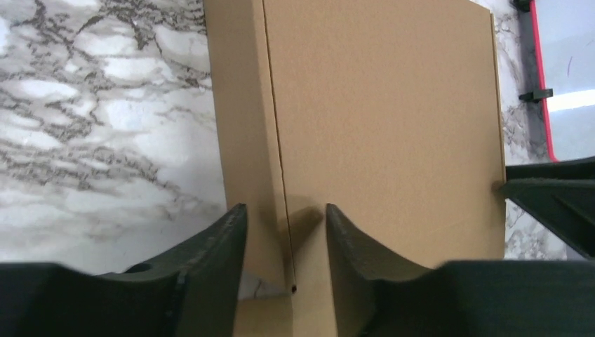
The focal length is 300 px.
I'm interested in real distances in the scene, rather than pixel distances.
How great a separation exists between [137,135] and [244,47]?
0.074 m

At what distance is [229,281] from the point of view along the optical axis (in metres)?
0.115

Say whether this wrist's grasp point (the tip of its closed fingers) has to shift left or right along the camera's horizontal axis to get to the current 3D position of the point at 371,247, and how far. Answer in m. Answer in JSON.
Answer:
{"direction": "right", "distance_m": 0.029}

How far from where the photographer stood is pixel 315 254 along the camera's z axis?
150mm

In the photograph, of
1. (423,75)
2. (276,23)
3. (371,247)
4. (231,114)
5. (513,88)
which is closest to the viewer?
(371,247)

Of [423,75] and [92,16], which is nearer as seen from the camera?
[92,16]

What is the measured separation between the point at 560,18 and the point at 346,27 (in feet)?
1.647

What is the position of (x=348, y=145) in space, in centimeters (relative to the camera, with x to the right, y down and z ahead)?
(2.6, -1.4, 16.4)

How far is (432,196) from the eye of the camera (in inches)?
8.20

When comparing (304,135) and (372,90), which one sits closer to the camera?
(304,135)

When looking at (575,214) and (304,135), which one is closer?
(304,135)

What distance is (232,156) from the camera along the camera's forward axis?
17.1 centimetres

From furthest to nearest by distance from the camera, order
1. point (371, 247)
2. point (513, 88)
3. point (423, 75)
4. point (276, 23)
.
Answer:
point (513, 88) > point (423, 75) > point (276, 23) > point (371, 247)

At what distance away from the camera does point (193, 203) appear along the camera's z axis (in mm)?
177

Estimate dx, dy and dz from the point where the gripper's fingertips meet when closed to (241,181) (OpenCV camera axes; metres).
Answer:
(-0.024, -0.014, 0.015)

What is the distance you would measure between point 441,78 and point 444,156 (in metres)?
0.057

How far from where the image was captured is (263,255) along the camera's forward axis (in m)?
0.153

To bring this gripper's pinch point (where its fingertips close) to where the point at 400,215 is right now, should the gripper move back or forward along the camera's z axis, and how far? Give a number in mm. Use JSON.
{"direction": "forward", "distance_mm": 39}

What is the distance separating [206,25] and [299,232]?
13.5cm

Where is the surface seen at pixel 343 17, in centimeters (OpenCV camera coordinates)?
(2.4, -8.4, 16.5)

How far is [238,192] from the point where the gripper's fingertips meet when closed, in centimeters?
3.6

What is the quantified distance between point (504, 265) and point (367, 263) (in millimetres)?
45

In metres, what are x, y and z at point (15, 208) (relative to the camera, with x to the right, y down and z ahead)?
(-0.125, 0.016, 0.131)

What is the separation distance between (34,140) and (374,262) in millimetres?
156

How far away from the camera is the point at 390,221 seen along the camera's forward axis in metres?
0.182

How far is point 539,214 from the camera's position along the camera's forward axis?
248 millimetres

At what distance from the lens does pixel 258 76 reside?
0.451 ft
